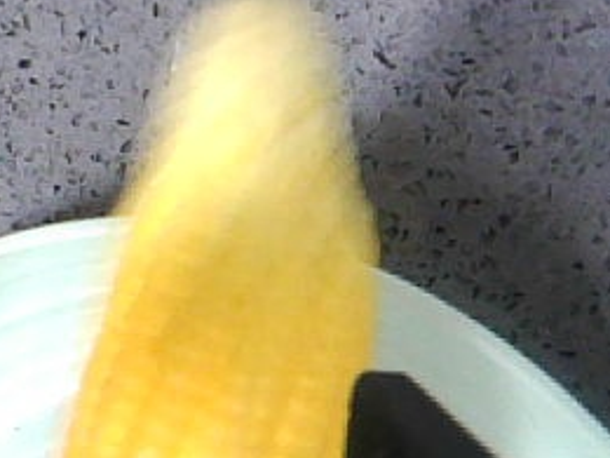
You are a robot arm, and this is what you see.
Say the depth of the surface at 557,151. No need to be exact. Use a full sentence.
The surface at 557,151 sits 206 mm from the camera.

How far does the surface at 165,189 lie from the point of view of this shot? No need to be exact. Use a full sentence.
The range from the camera to the surface at 165,189 is 165 mm.

Please report the distance between the lens and the surface at 491,412. No need to be exact. Use a full sentence.
The distance between the lens and the surface at 491,412 is 186 mm.

Is the surface at 479,290 nearer the camera than the surface at 249,301, or is it the reverse? Use a full sentence.
Weighing the surface at 479,290 against the surface at 249,301 for camera distance, the nearer is the surface at 249,301.

camera to the surface at 458,78 distance pls
No need to be exact. Use a full sentence.
Along the camera's viewing axis, the surface at 458,78 is 209 mm out.

The surface at 153,130 is how far from the camera? No need to be exact. Use a full sentence.
The camera sees the surface at 153,130 at a depth of 220 mm.

what's the real distance the surface at 165,189 to the surface at 491,412
No need to be exact. Use a full sentence.
A straight line from the surface at 165,189 to the surface at 491,412 would be 62 mm long.

Determine the distance from the surface at 249,301 to the surface at 153,130. No need to be exact. Use a full sentence.
The straight-line distance between the surface at 249,301 and the surface at 153,130 is 68 mm.

